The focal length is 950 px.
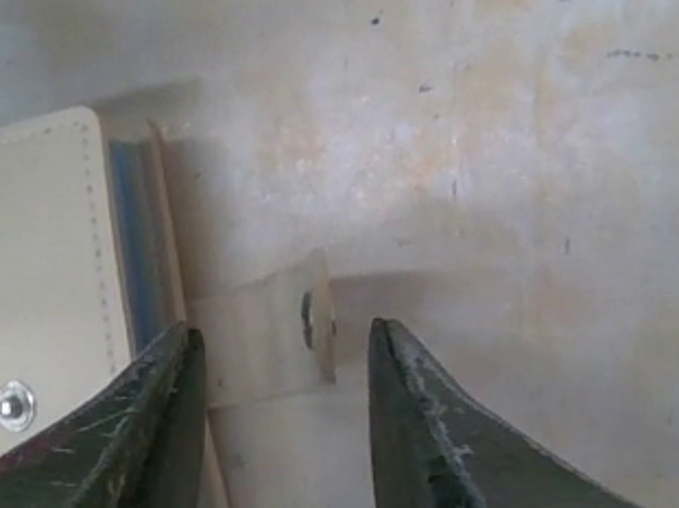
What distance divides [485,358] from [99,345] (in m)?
0.07

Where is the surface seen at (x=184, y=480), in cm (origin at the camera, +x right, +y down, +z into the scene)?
(-1.9, 2.8, 11.7)

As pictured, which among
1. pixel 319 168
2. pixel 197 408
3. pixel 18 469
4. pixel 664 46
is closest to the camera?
pixel 18 469

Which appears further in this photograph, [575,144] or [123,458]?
[575,144]

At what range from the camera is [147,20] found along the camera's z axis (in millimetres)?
196

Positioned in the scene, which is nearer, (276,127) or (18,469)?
(18,469)

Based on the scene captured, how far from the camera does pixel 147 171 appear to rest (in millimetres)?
184

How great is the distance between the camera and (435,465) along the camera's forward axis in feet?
0.30

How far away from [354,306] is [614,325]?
48 millimetres

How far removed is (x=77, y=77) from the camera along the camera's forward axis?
20.2cm

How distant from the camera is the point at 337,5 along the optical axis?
0.601 ft

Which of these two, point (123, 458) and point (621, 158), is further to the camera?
point (621, 158)

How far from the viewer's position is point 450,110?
17.6cm

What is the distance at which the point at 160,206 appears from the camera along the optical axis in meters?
0.19

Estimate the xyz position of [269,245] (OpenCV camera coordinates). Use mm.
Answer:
(-14, -2, 187)

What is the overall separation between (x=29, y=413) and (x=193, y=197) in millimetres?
53

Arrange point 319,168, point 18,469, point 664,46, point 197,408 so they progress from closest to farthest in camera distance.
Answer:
point 18,469, point 197,408, point 664,46, point 319,168

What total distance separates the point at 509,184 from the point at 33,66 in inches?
4.24

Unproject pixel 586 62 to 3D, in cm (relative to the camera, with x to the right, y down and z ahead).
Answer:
(4.4, -3.4, 16.8)

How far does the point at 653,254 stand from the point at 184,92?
97 millimetres

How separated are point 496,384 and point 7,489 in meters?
0.11

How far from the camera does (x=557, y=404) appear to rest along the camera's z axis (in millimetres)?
170

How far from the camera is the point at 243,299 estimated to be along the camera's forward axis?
0.19 meters
